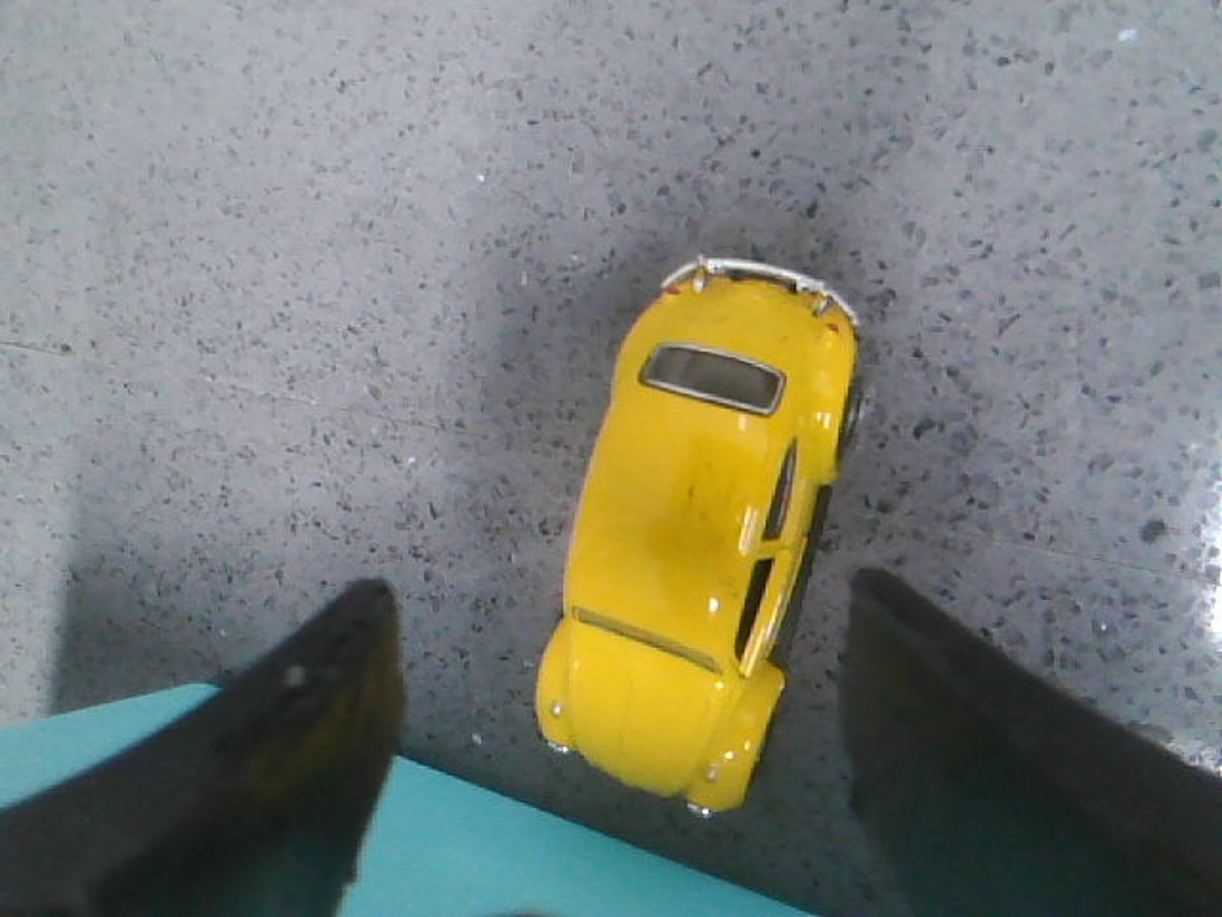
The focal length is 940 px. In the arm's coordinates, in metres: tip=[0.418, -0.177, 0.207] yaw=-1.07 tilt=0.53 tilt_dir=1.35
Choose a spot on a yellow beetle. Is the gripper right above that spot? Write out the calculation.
Yellow beetle: pixel (732, 415)
Where the gripper would land: (717, 611)
Gap right in the picture ≈ 0.000 m
Gap up in the picture ≈ 0.034 m
Picture right, in the arm's axes = (cos(yaw), sin(yaw)) = (cos(-1.07), sin(-1.07)) = (0.480, -0.877)
Picture up, in the arm's axes = (-sin(yaw), cos(yaw)) = (0.877, 0.480)
Move = gap right × picture right + gap up × picture up = 0.000 × (0.480, -0.877) + 0.034 × (0.877, 0.480) = (0.030, 0.016) m
New position = tip + move = (0.418, -0.177) + (0.030, 0.016) = (0.448, -0.161) m
Distance to move = √(0.030² + 0.016²) = 0.034 m
Lined up (within 0.02 m)? 0.034 ≥ 0.02, so no
